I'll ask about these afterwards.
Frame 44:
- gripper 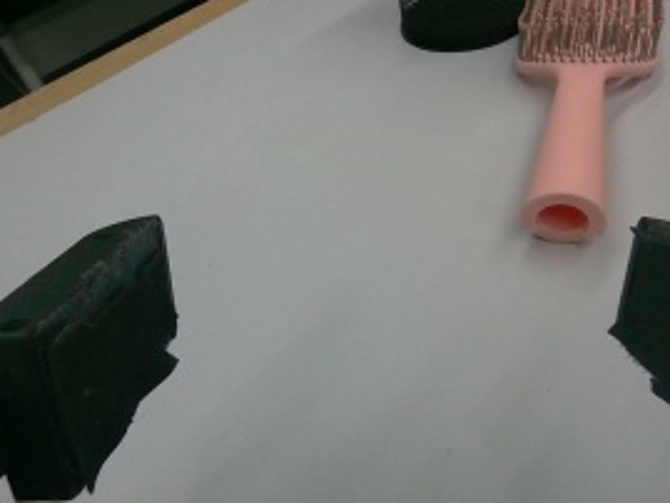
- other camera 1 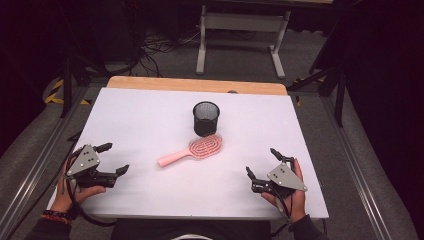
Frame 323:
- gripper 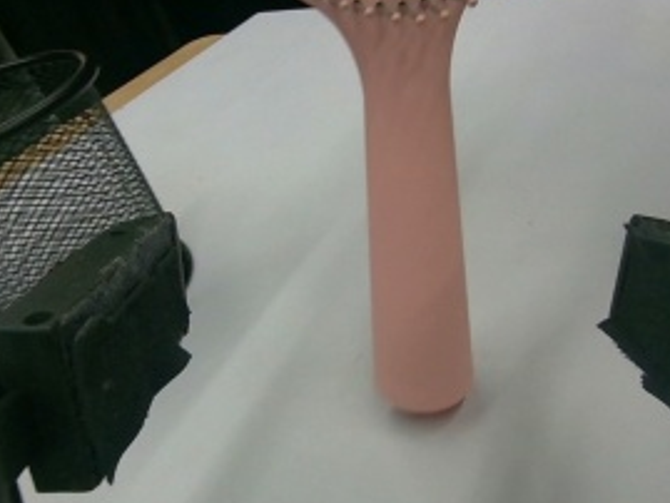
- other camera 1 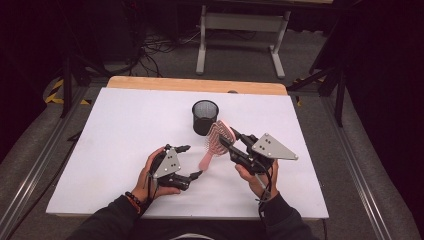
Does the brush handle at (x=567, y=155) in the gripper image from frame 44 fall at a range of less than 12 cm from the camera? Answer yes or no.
No
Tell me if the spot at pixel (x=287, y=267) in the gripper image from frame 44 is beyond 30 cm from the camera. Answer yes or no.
No
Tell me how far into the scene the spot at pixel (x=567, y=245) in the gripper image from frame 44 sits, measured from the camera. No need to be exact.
21 cm or so.
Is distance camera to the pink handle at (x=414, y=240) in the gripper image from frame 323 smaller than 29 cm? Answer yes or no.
Yes
